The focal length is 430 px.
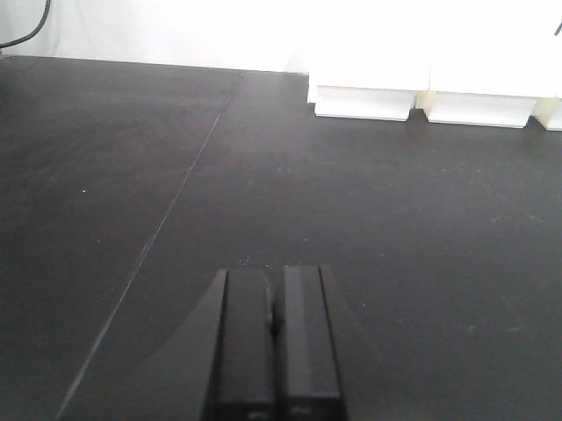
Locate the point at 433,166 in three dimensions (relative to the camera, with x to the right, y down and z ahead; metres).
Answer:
(0.182, -0.027, 0.498)

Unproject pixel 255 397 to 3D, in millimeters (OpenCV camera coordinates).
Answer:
(-3, 34, 72)

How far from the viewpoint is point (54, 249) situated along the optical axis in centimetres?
35.3

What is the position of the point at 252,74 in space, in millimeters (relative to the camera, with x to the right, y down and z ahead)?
(-36, -204, 767)

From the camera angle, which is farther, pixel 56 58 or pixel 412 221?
pixel 56 58

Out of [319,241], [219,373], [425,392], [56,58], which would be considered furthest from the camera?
[56,58]

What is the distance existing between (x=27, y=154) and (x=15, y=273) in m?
0.20

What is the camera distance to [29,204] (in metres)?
0.41

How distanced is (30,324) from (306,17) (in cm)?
63.3

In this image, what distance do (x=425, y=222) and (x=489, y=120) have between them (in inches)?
10.59

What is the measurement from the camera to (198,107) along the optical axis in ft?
2.06

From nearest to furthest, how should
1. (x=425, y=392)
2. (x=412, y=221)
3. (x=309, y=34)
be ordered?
(x=425, y=392), (x=412, y=221), (x=309, y=34)

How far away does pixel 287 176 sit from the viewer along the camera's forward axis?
466mm

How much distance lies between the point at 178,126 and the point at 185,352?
0.51 m

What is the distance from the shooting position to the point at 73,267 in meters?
0.34

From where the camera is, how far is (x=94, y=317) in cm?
29.6

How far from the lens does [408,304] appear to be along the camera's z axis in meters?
0.32

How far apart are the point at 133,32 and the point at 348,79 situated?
0.43 meters

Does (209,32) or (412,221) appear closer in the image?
(412,221)

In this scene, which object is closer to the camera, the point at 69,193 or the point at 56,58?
the point at 69,193

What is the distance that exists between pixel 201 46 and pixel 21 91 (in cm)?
30.2

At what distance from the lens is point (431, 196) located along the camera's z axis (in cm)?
44.3

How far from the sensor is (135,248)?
0.36 m
